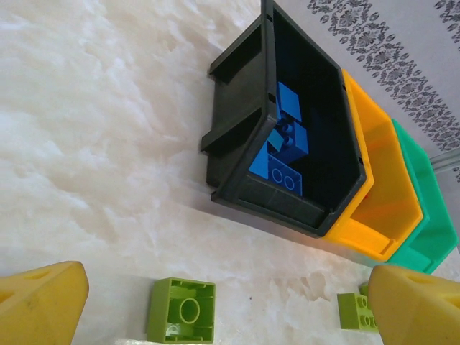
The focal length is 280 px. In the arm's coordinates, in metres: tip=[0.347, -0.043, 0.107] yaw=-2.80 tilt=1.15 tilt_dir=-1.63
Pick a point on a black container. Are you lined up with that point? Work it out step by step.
Black container: pixel (299, 57)
Spot straight below the gripper: (116, 302)
Gap right in the image ≈ 0.108 m
Gap up in the image ≈ 0.229 m
Image right, in the arm's axes = (cos(yaw), sin(yaw)) = (cos(-2.80), sin(-2.80)) = (-0.942, -0.335)
Image up, in the arm's axes = (-sin(yaw), cos(yaw)) = (0.335, -0.942)
Move = gap right × image right + gap up × image up = 0.108 × (-0.942, -0.335) + 0.229 × (0.335, -0.942) = (-0.025, -0.252) m
Target = tip + move = (0.347, -0.043) + (-0.025, -0.252) = (0.322, -0.295) m
Distance to move = √((-0.025)² + (-0.252)²) = 0.253 m
Lined up (within 0.02 m)? 0.253 ≥ 0.02, so no
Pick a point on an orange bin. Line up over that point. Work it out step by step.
Orange bin: pixel (382, 215)
Spot straight below the gripper: (116, 302)
Gap right in the image ≈ 0.270 m
Gap up in the image ≈ 0.111 m
Image right, in the arm's axes = (cos(yaw), sin(yaw)) = (cos(-2.80), sin(-2.80)) = (-0.942, -0.335)
Image up, in the arm's axes = (-sin(yaw), cos(yaw)) = (0.335, -0.942)
Move = gap right × image right + gap up × image up = 0.270 × (-0.942, -0.335) + 0.111 × (0.335, -0.942) = (-0.217, -0.195) m
Target = tip + move = (0.347, -0.043) + (-0.217, -0.195) = (0.130, -0.238) m
Distance to move = √((-0.217)² + (-0.195)²) = 0.292 m
Lined up before moving (within 0.02 m)? 0.292 ≥ 0.02, so no
